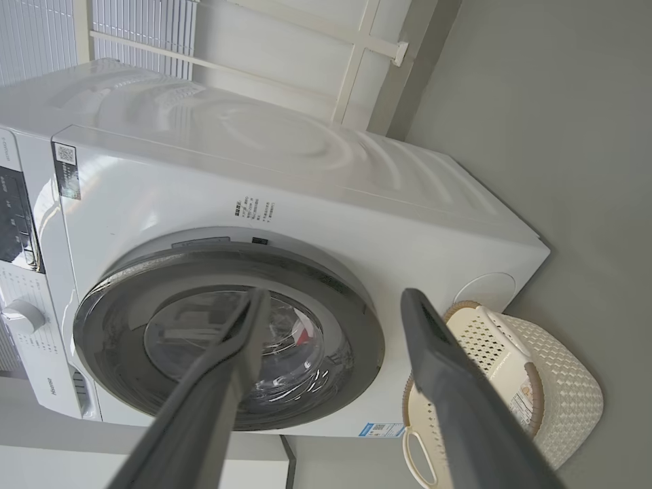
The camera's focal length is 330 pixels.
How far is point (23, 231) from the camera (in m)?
0.41
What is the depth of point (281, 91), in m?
1.09
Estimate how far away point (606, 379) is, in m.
0.40
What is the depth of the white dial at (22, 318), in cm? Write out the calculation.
Physical span ≈ 5.3 cm
Edge pixels: (10, 303), (34, 331)
Apparent span = sqrt((34 - 10)^2 + (331 - 303)^2) = 37 px
Depth = focal length * physical span / apparent span = 330 * 5.3 / 37 = 47.3 cm
